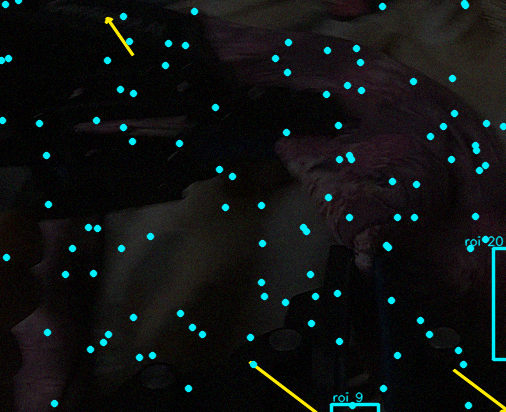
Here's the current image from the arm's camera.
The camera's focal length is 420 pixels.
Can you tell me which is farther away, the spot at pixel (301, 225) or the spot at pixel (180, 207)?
spot at pixel (180, 207)
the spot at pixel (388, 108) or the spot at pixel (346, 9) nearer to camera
spot at pixel (388, 108)
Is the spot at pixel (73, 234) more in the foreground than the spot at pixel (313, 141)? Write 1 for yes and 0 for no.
0
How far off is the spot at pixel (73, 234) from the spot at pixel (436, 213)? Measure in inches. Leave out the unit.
9
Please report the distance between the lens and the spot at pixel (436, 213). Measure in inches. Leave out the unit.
5
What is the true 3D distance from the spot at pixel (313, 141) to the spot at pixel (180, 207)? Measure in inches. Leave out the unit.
6
